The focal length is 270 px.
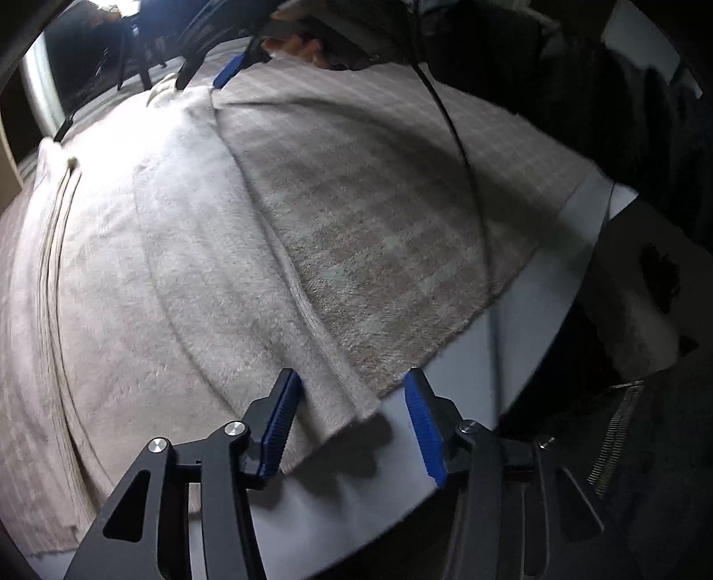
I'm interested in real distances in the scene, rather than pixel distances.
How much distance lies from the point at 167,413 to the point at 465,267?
19.8 cm

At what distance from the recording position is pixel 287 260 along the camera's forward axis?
0.154 m

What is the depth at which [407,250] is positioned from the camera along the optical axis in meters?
0.173

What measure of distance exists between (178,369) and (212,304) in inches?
1.52

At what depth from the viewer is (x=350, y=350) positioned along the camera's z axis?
14.1cm

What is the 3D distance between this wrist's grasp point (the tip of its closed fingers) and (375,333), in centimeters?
2.6

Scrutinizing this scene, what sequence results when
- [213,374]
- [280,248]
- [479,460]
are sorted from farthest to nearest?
[280,248] > [213,374] > [479,460]

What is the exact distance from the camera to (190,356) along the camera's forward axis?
118 millimetres

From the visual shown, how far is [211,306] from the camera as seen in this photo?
0.128 m

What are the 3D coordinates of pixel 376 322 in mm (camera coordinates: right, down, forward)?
(12, 13, 150)

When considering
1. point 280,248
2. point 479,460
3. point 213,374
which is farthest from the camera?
point 280,248

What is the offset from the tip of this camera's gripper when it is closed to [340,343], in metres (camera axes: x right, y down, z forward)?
(-0.007, -0.012, 0.010)

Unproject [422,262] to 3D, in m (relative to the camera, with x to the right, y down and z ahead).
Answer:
(0.044, -0.024, 0.171)

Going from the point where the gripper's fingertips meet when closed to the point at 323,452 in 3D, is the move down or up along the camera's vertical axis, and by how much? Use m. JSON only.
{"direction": "down", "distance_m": 0.039}

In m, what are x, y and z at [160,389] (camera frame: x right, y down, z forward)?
(-0.098, 0.046, 0.109)

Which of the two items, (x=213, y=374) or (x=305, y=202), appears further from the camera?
(x=305, y=202)

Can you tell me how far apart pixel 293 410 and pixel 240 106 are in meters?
0.302

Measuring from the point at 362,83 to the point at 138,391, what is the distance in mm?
401

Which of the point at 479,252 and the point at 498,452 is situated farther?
the point at 479,252

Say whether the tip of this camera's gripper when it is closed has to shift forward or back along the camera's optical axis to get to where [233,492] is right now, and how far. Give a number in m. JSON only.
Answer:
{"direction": "back", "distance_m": 0.082}

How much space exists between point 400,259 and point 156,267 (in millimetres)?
152

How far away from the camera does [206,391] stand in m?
0.113

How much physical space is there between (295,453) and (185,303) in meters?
0.094

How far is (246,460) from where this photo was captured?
0.064 m

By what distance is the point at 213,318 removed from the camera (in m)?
0.126

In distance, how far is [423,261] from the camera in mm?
171
